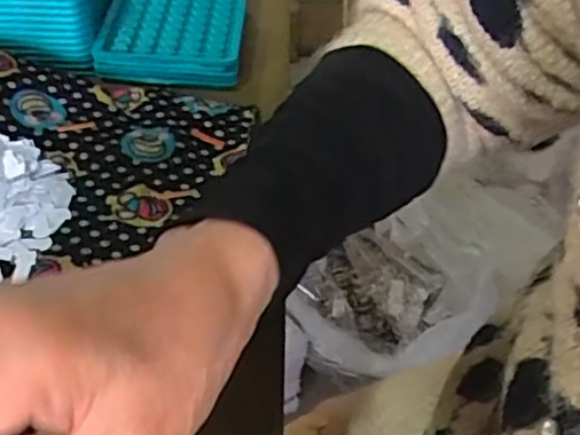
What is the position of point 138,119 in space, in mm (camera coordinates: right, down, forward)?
(-93, -60, 427)

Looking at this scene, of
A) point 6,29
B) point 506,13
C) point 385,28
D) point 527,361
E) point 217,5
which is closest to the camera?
point 527,361

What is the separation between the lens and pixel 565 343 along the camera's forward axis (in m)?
0.227

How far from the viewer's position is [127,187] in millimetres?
384

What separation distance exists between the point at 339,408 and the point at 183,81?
231mm

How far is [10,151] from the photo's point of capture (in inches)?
15.12

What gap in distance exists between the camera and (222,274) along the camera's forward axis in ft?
0.732

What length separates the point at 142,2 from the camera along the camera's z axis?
523 mm

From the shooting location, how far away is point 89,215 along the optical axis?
0.368m

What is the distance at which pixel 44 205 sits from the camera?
0.364m

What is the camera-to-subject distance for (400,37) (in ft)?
1.096

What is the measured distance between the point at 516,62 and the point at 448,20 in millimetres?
35

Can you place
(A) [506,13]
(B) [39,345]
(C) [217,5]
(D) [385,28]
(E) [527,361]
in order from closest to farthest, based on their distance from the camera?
(B) [39,345], (E) [527,361], (A) [506,13], (D) [385,28], (C) [217,5]

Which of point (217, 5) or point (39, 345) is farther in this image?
point (217, 5)

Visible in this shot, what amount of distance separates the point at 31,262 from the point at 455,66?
0.718ft

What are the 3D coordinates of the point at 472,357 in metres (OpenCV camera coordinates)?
(0.090, 0.069, 0.359)

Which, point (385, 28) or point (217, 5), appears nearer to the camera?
point (385, 28)

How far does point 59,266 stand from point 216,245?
142 millimetres

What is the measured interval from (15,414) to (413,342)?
2.873 ft

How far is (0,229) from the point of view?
350 millimetres

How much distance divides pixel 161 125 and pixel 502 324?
0.223m

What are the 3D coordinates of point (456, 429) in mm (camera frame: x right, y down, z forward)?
(72, 93, 318)
